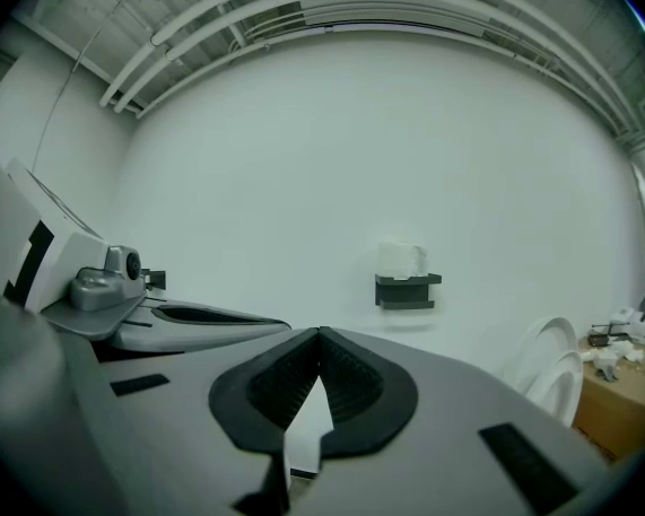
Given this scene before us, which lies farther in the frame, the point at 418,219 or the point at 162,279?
the point at 162,279

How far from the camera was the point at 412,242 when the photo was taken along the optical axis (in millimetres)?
505

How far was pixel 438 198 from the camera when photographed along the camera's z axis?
492 mm

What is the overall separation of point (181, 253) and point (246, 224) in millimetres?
398

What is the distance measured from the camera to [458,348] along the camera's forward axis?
0.464m

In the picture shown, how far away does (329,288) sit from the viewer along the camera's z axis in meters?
0.544

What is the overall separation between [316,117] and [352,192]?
0.385 metres

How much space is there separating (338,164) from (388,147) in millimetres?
196

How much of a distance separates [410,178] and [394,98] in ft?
1.327

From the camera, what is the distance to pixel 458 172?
0.478 metres

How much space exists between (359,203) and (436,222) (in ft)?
0.864

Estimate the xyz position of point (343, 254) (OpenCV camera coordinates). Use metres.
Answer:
(0.068, -0.010, 0.540)

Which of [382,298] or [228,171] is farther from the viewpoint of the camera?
[228,171]

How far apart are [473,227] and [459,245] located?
3.60 inches

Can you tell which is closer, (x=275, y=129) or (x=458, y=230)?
(x=458, y=230)

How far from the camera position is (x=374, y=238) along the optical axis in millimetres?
525

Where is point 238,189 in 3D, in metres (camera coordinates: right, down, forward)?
(-0.343, -0.279, 0.621)

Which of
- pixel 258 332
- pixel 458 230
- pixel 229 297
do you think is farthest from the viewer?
pixel 229 297

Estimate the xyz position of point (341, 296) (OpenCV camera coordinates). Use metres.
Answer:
(0.061, 0.122, 0.537)

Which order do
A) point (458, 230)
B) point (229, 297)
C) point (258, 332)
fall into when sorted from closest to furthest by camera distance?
1. point (258, 332)
2. point (458, 230)
3. point (229, 297)

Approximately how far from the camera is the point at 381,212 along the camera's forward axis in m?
0.524

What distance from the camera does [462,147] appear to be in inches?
18.59

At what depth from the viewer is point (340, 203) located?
0.547 metres
